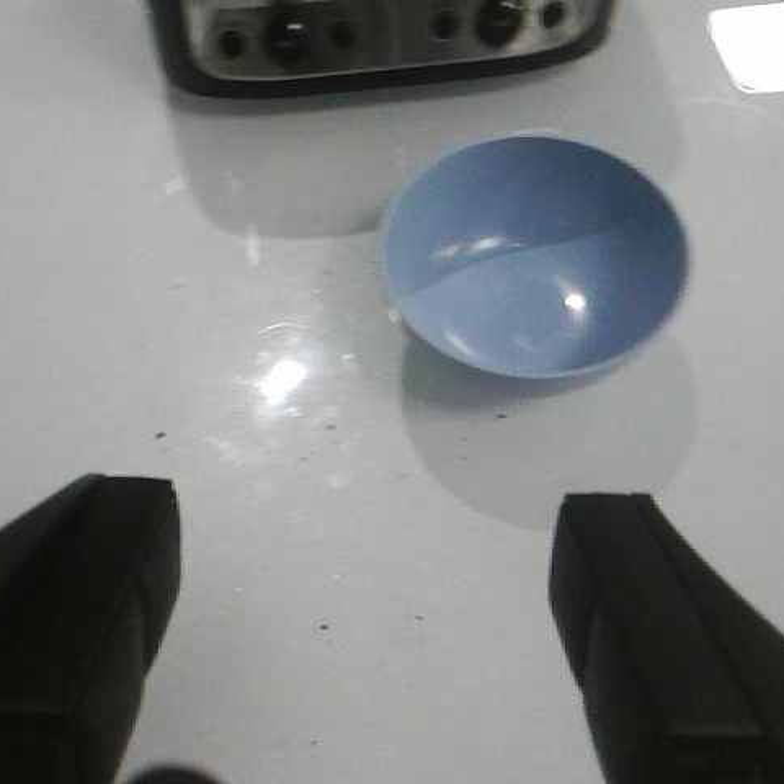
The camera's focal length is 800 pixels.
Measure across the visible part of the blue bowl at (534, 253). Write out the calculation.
Real size ≈ 13.2 cm
Edges: (383, 257), (688, 257)
Size in pixels = 688 - 383 = 305 px
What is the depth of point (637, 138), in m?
0.463
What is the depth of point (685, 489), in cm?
34.9
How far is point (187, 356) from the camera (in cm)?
39.6
